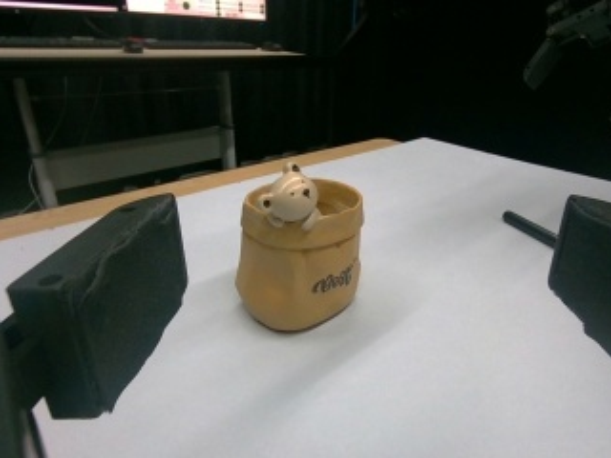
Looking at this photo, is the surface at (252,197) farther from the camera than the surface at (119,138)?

No

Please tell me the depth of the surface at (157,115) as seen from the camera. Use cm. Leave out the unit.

203

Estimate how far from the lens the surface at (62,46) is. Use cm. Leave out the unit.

134

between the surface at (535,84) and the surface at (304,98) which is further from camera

surface at (304,98)

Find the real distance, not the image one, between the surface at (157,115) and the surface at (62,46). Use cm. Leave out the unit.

69

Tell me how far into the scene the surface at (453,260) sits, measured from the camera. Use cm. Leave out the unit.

35

